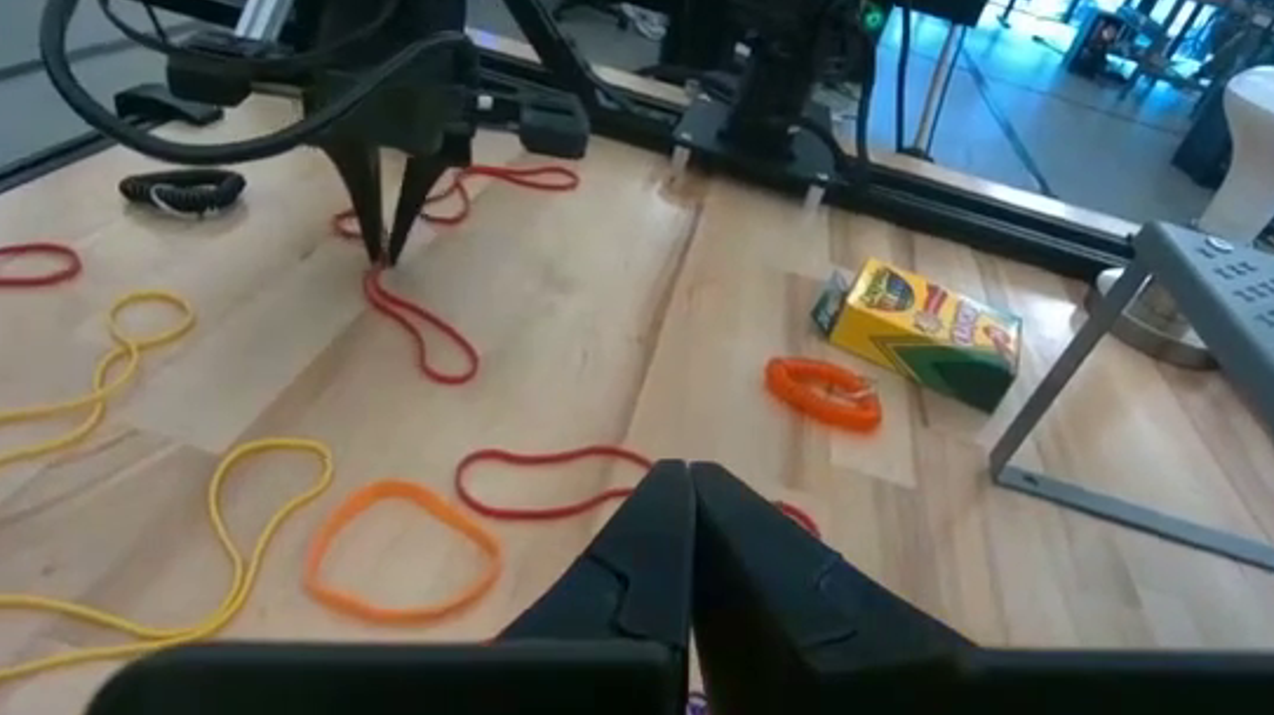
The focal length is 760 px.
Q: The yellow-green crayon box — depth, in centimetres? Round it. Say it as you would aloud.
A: Forty-two centimetres.
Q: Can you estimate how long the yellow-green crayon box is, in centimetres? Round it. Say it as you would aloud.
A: Eleven centimetres.
